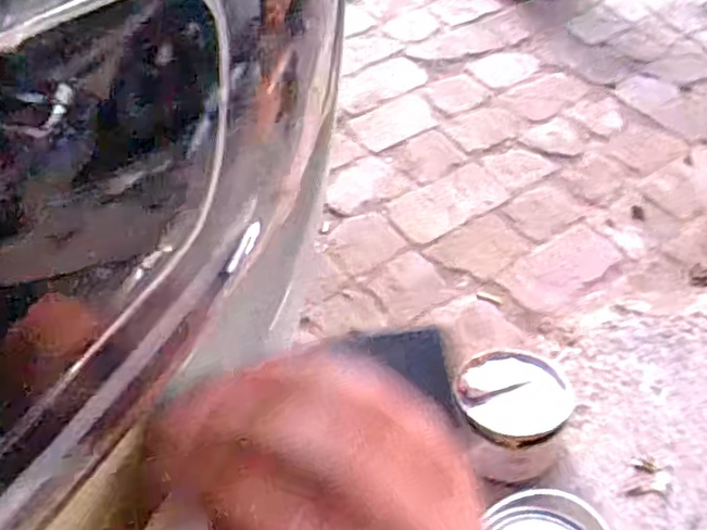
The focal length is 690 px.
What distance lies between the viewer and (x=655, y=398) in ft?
3.396

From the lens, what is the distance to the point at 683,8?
1.807 m

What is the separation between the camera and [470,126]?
139.0 centimetres

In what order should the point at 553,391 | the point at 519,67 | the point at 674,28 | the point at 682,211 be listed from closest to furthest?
the point at 553,391
the point at 682,211
the point at 519,67
the point at 674,28

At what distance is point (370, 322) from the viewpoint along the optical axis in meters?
1.092

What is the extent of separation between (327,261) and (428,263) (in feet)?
0.578

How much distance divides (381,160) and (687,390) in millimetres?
671

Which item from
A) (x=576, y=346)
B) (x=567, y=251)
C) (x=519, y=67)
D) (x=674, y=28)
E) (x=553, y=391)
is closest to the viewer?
(x=553, y=391)

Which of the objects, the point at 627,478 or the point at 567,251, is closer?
the point at 627,478

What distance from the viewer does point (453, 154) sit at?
1345 millimetres

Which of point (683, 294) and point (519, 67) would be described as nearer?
point (683, 294)

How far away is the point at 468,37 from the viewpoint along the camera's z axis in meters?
1.616

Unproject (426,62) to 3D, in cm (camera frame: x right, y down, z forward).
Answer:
(16.7, -46.4, 157.4)

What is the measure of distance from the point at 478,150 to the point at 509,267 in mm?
285

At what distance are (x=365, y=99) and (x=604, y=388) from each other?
2.426 ft

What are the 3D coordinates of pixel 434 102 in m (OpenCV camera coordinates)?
(0.171, -0.340, 1.438)

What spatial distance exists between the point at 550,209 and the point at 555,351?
1.046ft

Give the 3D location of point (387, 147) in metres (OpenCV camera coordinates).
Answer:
(0.066, -0.232, 1.351)

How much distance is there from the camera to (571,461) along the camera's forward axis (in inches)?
38.22

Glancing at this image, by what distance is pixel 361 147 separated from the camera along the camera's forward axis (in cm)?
135.2

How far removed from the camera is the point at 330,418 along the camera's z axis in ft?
0.608

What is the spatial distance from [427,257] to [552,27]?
2.682 ft
